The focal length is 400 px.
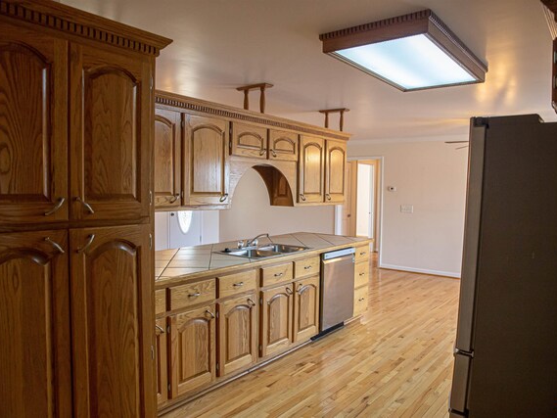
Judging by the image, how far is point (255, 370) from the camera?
328cm

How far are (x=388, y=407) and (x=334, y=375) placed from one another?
0.57 metres

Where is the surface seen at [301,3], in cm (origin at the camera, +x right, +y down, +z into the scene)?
(11, -99, 192)

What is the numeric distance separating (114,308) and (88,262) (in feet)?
0.80

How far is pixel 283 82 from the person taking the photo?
11.1ft

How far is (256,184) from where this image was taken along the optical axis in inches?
336

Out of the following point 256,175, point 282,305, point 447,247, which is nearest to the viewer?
point 282,305

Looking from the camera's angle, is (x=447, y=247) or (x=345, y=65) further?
(x=447, y=247)

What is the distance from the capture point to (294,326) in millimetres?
3617

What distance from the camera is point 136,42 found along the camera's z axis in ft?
5.76

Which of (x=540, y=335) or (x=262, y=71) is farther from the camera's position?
(x=262, y=71)

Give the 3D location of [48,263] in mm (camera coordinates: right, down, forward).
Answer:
(-884, 211, 1554)

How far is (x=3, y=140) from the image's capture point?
1.41 m

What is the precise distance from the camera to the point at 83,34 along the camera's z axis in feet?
5.22

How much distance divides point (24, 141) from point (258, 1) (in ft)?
3.93

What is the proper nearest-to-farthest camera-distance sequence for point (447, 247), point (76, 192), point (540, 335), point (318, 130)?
point (540, 335), point (76, 192), point (318, 130), point (447, 247)

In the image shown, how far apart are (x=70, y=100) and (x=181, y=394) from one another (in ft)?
6.62

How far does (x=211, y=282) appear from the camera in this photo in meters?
2.85

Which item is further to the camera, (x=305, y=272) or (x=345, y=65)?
(x=305, y=272)

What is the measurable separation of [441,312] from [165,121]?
395 cm

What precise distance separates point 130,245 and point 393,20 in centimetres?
172

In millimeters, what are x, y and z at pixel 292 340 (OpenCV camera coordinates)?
(125, 1187, 3603)

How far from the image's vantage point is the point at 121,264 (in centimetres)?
178
